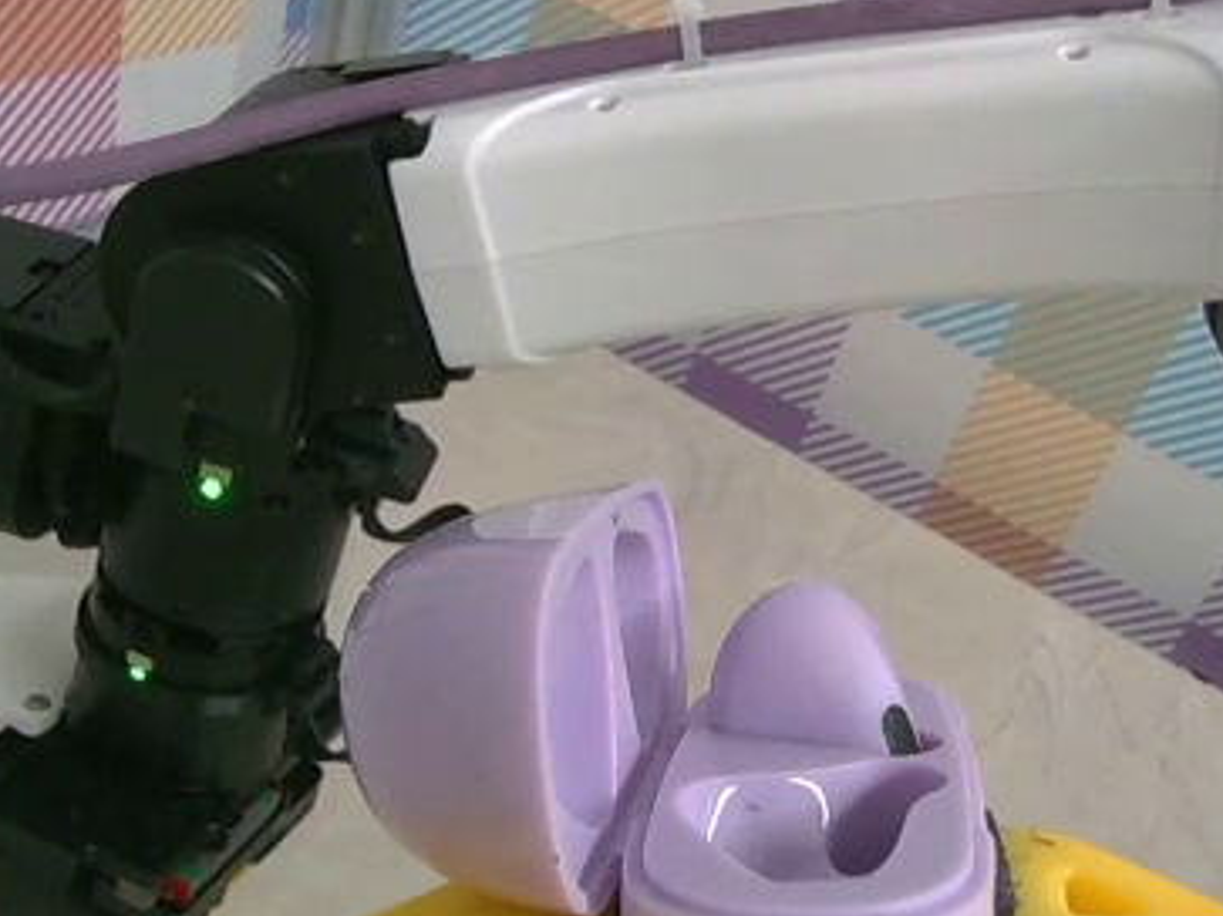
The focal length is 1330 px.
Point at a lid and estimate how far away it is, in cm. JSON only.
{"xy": [513, 648], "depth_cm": 6.7}
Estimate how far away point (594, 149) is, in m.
0.26
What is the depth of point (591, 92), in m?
0.27
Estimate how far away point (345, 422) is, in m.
0.31
